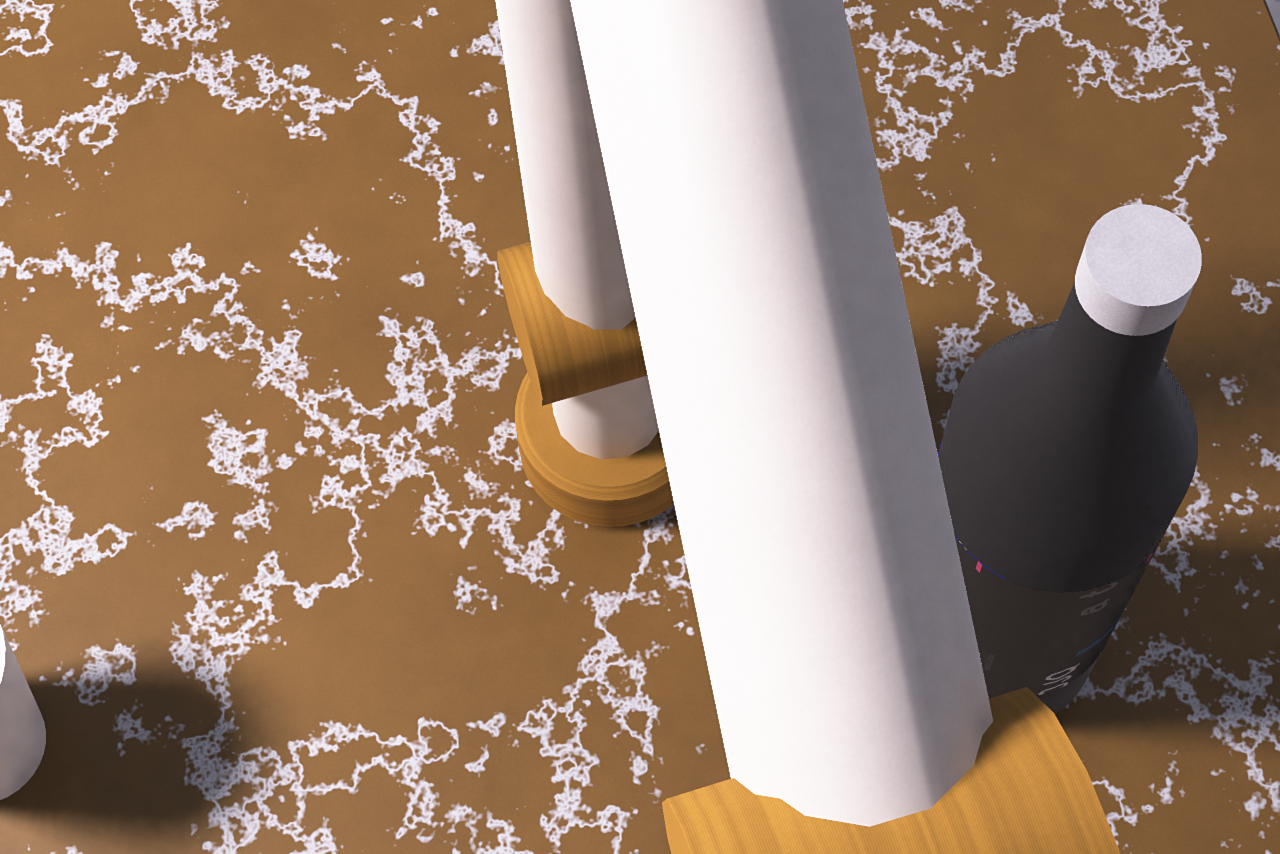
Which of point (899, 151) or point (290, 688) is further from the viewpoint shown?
point (899, 151)

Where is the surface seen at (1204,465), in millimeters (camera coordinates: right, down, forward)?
(221, 15, 892)

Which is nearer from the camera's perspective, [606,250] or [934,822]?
[934,822]

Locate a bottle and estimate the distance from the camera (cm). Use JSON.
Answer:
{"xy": [1073, 458], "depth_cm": 65.6}

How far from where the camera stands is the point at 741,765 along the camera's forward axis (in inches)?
13.82

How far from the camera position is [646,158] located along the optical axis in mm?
346

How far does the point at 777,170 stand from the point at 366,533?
56.6 cm

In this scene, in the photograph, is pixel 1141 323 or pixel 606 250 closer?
pixel 1141 323

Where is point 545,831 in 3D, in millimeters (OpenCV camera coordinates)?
(-35, 148, 837)

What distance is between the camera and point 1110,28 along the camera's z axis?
975 mm

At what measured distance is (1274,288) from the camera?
36.35 inches

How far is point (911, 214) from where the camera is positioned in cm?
94.0

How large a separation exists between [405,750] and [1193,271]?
384mm

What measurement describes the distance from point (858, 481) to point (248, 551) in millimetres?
576

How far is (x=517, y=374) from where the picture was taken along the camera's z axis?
913 mm

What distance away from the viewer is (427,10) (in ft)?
3.23

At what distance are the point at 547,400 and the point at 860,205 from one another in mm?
440

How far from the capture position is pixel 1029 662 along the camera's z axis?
777 mm
